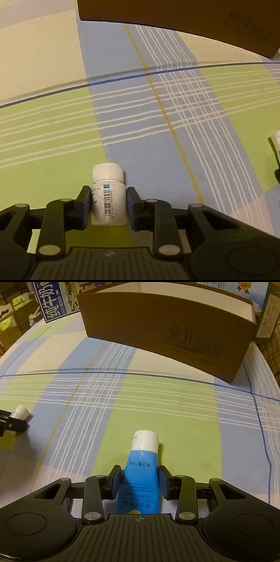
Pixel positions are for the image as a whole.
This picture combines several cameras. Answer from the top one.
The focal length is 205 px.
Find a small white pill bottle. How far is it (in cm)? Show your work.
Position in the image: (108, 198)
Opposite edges: (109, 162), (109, 226)
Apparent span = 226 - 162 = 64 px
True span ≈ 4.7 cm
Distance = focal length × true span / apparent span = 205 × 4.7 / 64 = 15.1 cm
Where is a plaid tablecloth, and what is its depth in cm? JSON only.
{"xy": [49, 121], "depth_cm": 20.3}
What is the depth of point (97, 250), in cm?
6.1
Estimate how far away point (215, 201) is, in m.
0.168
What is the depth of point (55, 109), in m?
0.209
